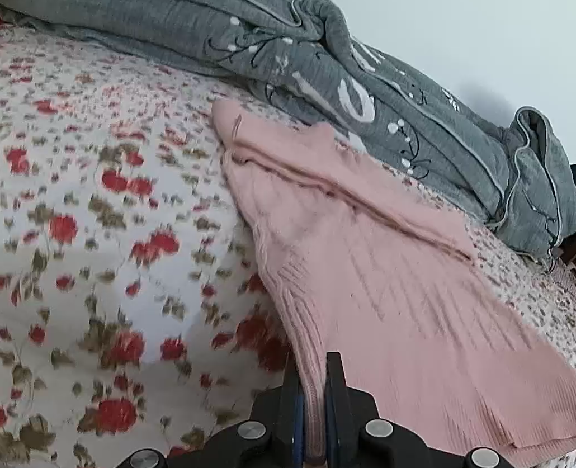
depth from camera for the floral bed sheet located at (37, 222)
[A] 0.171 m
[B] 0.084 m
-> A
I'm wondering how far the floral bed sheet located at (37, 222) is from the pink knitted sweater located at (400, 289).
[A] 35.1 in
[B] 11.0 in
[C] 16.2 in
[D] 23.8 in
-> B
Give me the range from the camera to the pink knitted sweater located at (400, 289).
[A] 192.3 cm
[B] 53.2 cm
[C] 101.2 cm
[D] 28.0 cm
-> D
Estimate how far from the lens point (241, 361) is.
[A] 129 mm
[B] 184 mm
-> B
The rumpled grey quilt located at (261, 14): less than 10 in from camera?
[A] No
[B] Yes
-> A
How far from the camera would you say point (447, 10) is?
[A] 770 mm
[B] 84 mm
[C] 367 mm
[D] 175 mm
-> A
